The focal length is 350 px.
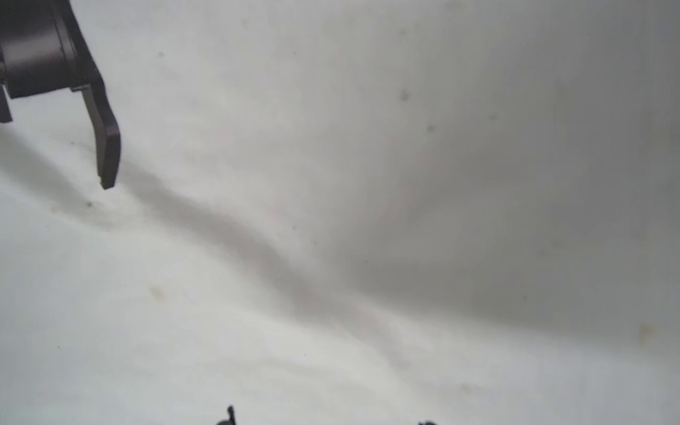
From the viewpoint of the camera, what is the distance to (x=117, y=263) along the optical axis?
149mm

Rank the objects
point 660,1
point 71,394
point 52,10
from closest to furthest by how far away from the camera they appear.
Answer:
1. point 660,1
2. point 52,10
3. point 71,394

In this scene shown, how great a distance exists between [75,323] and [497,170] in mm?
190

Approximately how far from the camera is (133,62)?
134 mm

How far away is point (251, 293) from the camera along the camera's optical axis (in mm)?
141

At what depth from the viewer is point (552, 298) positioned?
12.4 centimetres

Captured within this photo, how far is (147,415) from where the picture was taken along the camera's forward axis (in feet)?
0.525

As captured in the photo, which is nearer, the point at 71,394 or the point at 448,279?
the point at 448,279

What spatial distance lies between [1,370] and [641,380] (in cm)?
28.4

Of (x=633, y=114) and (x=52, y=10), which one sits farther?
(x=52, y=10)

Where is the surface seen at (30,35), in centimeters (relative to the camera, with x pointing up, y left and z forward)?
(6.5, 12.2, 13.8)

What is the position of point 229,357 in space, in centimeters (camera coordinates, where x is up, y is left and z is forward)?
(-5.9, 4.8, 14.7)

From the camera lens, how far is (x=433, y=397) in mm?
136

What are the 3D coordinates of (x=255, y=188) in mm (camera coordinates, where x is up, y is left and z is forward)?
(8, 32, 134)

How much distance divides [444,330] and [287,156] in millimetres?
84

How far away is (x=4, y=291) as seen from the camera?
0.162 m

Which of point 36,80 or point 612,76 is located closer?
point 612,76

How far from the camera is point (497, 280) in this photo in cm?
12.6

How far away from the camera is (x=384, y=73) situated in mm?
121

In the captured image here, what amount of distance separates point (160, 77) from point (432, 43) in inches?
3.85

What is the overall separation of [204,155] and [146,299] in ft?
0.218

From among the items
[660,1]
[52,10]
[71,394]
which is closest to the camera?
[660,1]

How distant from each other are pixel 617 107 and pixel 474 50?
0.149 feet
